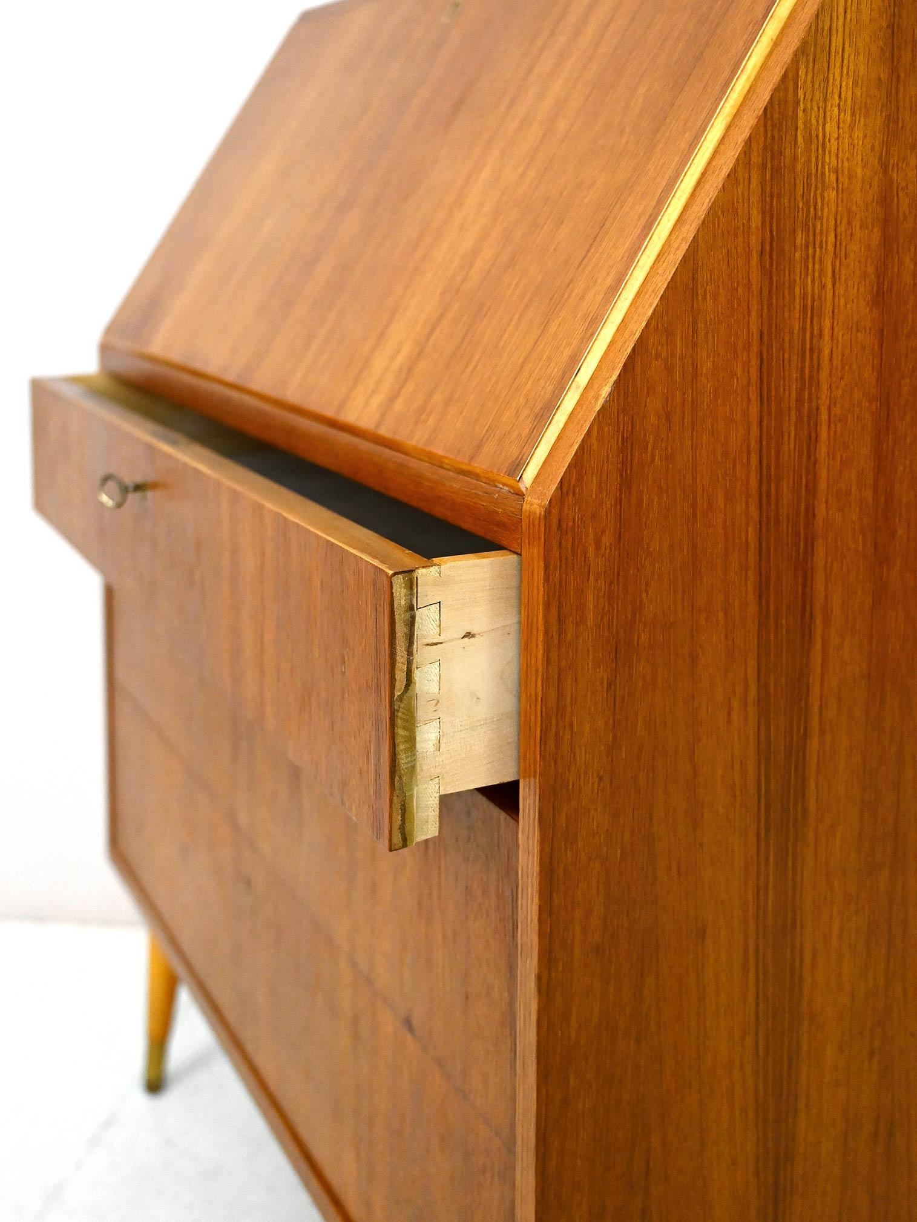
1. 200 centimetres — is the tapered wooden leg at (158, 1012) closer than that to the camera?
nope
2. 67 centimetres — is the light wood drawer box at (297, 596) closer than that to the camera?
nope
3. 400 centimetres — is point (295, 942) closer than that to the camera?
yep
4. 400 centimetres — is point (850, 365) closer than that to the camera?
yep
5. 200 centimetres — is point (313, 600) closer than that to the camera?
yep
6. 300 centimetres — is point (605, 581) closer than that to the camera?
yep
